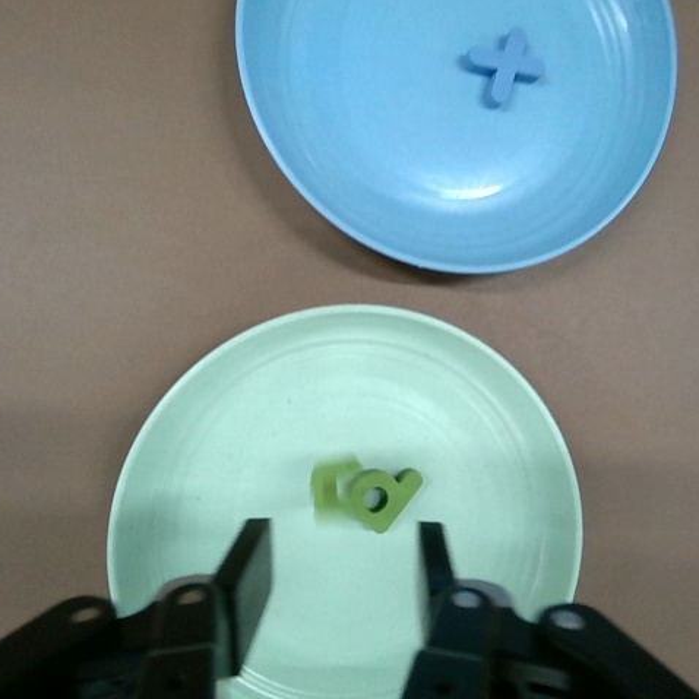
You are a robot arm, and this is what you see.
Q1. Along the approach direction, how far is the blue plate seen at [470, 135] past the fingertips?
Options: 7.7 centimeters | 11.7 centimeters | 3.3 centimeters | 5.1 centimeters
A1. 11.7 centimeters

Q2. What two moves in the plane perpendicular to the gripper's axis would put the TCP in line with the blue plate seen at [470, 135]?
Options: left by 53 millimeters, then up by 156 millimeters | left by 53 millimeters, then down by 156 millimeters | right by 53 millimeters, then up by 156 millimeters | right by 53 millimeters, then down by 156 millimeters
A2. right by 53 millimeters, then up by 156 millimeters

